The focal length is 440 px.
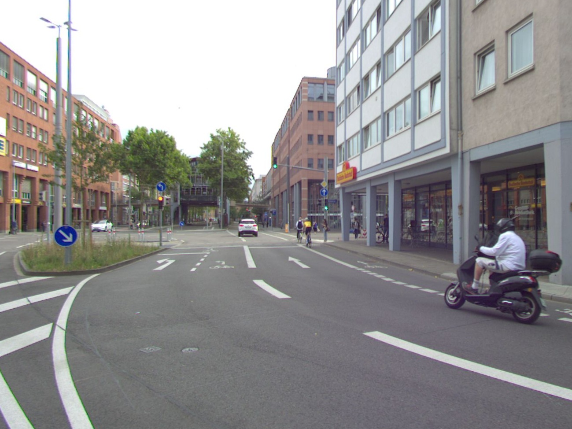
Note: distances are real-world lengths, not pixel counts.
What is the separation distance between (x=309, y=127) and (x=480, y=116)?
4657 centimetres

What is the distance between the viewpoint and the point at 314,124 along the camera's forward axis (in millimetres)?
58787

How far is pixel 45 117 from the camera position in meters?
68.6

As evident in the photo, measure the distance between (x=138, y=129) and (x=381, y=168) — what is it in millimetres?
60817

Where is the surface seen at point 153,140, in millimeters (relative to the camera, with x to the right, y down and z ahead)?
(-19947, -10968, 69581)

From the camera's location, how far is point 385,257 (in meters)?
18.3

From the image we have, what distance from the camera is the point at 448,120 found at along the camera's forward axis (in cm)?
1431

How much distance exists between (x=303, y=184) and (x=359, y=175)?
33223 millimetres

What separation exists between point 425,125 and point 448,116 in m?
1.96

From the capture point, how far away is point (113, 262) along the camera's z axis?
53.3 ft

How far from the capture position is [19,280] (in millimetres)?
11936

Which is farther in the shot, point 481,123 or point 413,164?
point 413,164

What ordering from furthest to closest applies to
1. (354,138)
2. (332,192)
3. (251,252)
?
(332,192)
(354,138)
(251,252)

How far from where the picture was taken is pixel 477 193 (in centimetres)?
1374

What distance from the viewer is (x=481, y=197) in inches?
544

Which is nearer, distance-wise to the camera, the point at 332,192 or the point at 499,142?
the point at 499,142

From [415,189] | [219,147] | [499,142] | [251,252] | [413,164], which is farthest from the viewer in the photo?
[219,147]

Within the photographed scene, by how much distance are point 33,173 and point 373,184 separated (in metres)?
56.8

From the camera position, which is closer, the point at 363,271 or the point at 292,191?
the point at 363,271

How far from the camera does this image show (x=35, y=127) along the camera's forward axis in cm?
6533

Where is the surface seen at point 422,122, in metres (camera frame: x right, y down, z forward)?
(5.27, -3.43, 16.42)

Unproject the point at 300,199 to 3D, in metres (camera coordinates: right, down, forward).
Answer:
(2.17, -2.14, 64.07)

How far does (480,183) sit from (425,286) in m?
5.18
